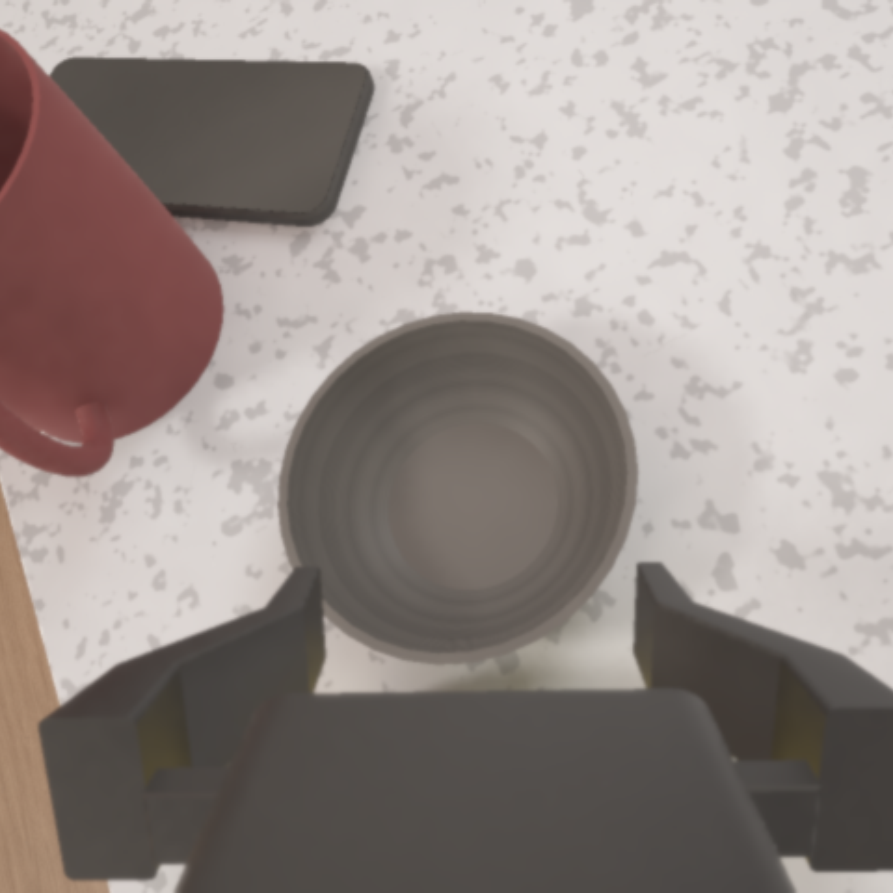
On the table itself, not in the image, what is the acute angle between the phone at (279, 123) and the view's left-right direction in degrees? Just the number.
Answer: 14
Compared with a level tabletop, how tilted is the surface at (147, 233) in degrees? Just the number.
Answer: 89
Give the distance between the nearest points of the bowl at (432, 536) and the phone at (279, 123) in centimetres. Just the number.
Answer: 8
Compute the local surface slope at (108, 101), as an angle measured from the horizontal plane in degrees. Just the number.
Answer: 0
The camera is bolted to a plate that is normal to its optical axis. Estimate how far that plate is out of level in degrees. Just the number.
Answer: 25
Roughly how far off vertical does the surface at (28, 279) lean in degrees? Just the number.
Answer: 0
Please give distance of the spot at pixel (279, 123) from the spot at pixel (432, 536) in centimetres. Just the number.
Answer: 19
